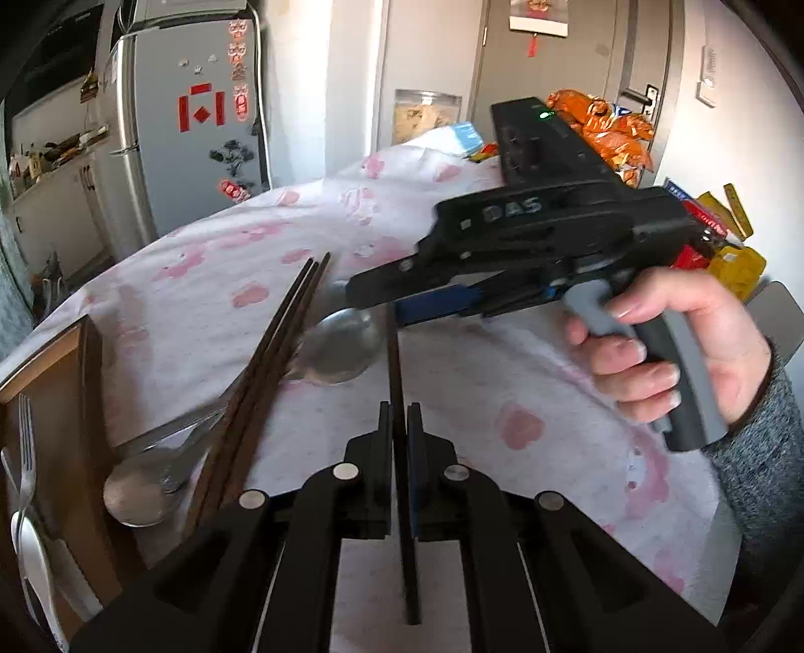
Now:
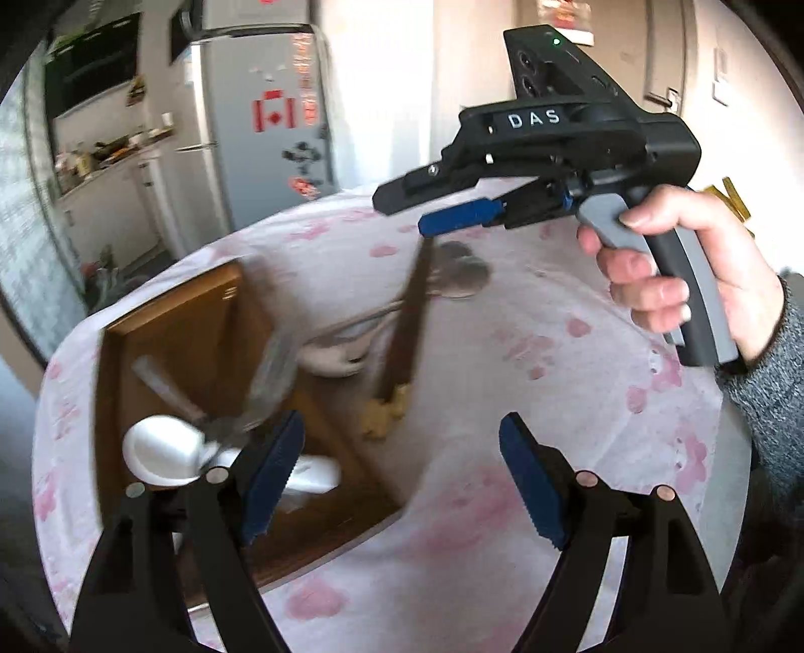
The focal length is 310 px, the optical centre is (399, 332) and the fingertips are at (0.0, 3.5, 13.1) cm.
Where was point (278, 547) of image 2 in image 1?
out of view
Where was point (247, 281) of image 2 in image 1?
[93, 348]
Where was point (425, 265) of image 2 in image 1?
[297, 322]
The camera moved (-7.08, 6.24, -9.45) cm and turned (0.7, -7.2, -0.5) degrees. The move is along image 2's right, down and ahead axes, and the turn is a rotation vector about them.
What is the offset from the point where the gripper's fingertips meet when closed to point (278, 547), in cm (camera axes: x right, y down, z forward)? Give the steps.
In image 1: out of view, so can't triangulate
Depth: about 11.9 cm
Right of the camera: about -6.1 cm
Down from the camera: about 10.9 cm
From the fingertips = (right, down, depth) - fingertips = (-6.1, 10.9, 11.9) - (0.0, 3.5, 13.1) = (-6.1, 7.4, -1.2) cm
Between the fingers? no
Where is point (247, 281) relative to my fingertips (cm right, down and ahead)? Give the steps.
In image 1: (93, 348)
Lens distortion: too large to triangulate
Depth: about 25.1 cm
Right of the camera: about -13.6 cm
Down from the camera: about -4.6 cm
From the fingertips = (right, down, depth) - fingertips = (-13.6, -4.6, 25.1) - (0.0, 3.5, 13.1) = (-13.6, -8.1, 12.0) cm
Between the fingers? no
